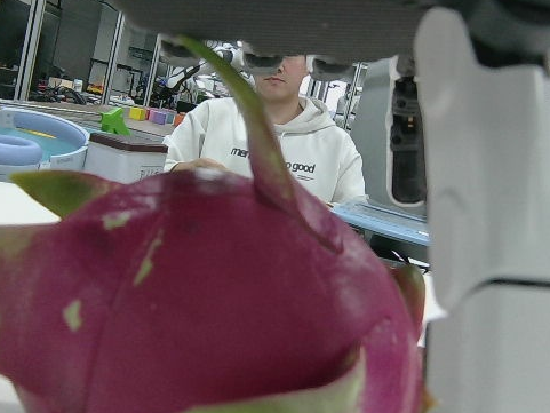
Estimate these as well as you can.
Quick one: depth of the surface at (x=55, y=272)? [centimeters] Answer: In this image, the depth of the surface at (x=55, y=272) is roughly 12.1 centimeters.
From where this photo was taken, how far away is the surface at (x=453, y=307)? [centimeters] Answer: Relative to the camera, the surface at (x=453, y=307) sits at a depth of 7.7 centimeters.
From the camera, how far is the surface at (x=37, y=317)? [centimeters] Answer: The camera sees the surface at (x=37, y=317) at a depth of 11.8 centimeters.
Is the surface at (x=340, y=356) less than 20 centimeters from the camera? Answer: Yes
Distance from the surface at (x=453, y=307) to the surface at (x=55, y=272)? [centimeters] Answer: The distance from the surface at (x=55, y=272) to the surface at (x=453, y=307) is 8.8 centimeters.
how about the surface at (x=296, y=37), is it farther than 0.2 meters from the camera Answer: No
